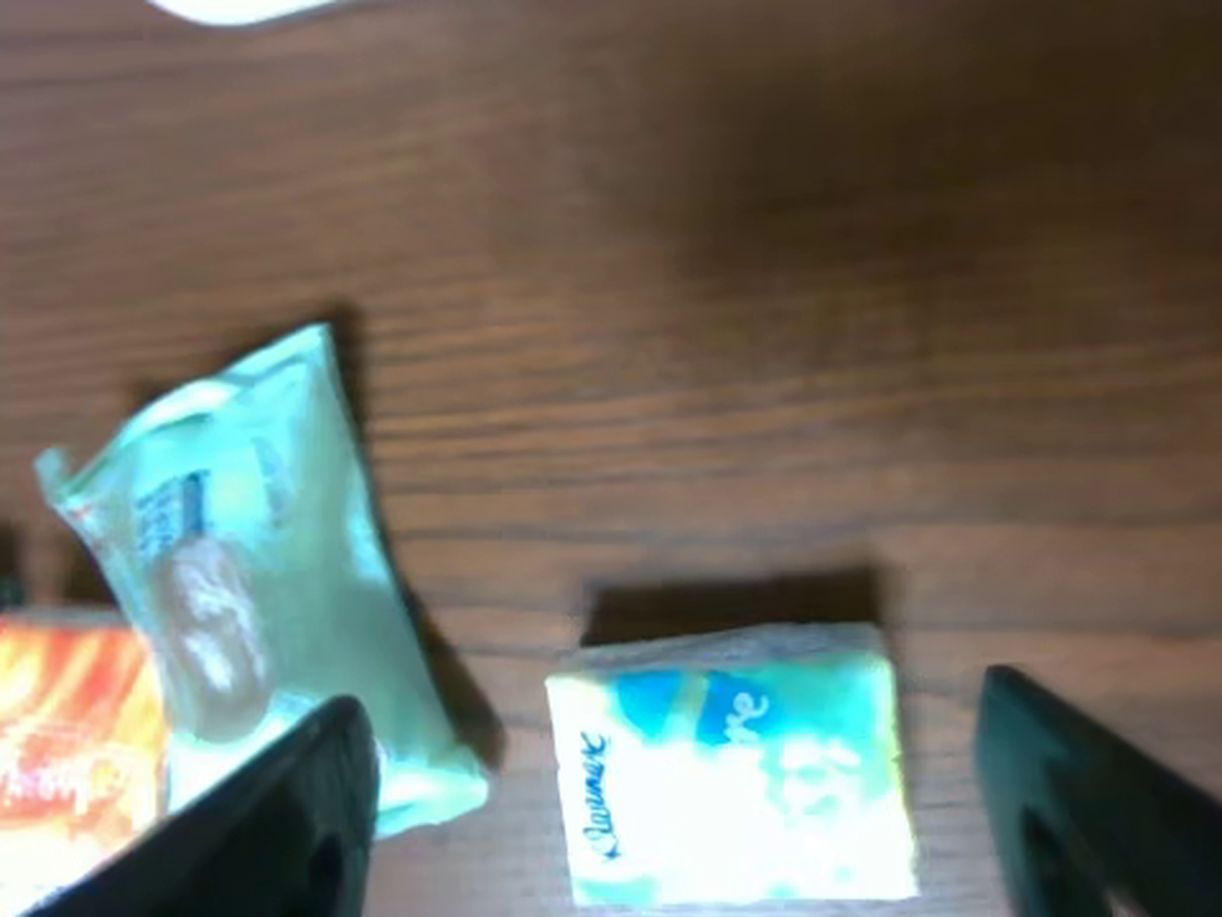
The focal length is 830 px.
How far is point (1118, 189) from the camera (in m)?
0.182
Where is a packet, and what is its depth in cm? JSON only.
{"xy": [726, 734], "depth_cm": 16.6}
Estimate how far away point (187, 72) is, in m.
0.219
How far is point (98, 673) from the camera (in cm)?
19.4
